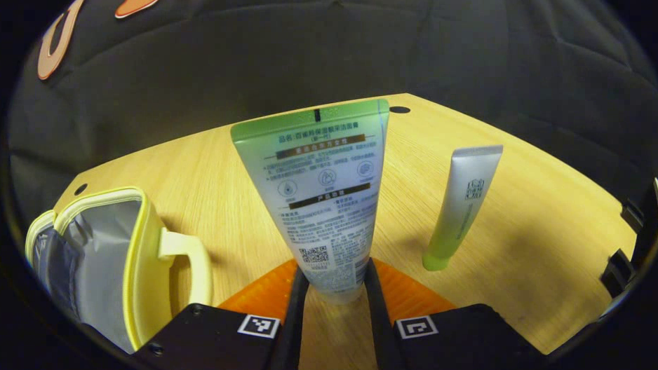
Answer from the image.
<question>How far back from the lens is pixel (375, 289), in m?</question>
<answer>0.106</answer>
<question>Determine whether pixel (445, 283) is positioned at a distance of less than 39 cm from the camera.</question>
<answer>yes</answer>
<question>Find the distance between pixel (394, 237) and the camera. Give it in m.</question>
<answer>0.209</answer>
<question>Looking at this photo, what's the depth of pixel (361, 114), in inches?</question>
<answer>2.6</answer>
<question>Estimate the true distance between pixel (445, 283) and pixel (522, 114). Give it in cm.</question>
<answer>79.1</answer>
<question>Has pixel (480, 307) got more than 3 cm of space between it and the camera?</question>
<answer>yes</answer>
